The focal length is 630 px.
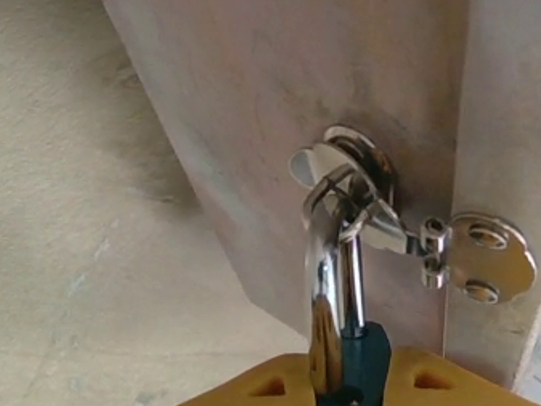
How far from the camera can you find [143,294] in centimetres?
20.8

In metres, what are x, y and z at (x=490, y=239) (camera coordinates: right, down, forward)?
(0.027, 0.005, 0.076)

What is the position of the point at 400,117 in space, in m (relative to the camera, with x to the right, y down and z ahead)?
(0.016, -0.010, 0.074)

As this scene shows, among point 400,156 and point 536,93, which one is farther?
point 400,156

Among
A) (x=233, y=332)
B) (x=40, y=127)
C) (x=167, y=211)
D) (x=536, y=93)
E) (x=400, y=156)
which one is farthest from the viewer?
(x=233, y=332)

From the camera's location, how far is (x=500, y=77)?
0.190ft

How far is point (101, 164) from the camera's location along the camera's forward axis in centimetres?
16.6

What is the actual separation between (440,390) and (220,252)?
0.153m

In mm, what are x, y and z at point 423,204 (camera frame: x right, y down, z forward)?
(21, 0, 83)

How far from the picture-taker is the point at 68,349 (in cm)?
19.8

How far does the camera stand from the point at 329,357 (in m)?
0.082

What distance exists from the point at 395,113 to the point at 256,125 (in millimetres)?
34

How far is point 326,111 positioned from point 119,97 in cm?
8.5

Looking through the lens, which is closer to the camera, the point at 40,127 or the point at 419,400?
the point at 419,400

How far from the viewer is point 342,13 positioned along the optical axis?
2.67 inches

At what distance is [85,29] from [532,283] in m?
0.107

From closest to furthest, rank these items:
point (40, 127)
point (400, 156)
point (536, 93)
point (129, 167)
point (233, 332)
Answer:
point (536, 93) → point (400, 156) → point (40, 127) → point (129, 167) → point (233, 332)

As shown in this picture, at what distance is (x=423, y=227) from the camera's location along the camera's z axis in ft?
0.277

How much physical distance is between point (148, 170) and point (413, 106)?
118mm

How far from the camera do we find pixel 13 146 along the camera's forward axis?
145mm

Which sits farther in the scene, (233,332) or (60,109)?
(233,332)

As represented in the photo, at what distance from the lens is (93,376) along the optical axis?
214mm

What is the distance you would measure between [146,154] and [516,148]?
0.125m
